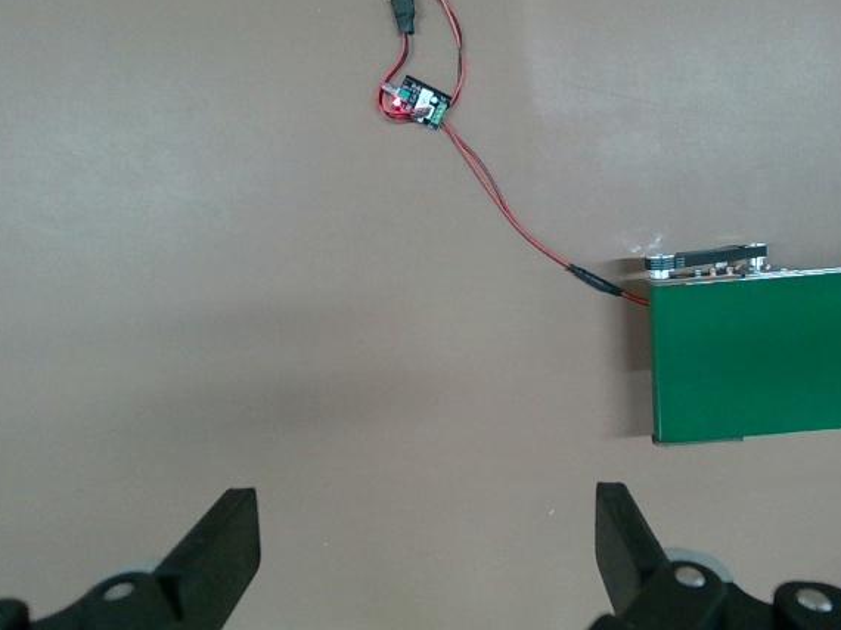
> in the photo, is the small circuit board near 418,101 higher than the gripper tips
yes
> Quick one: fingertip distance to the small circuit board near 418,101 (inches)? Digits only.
17.7
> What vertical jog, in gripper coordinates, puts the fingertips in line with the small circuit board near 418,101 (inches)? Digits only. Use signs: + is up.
7.9
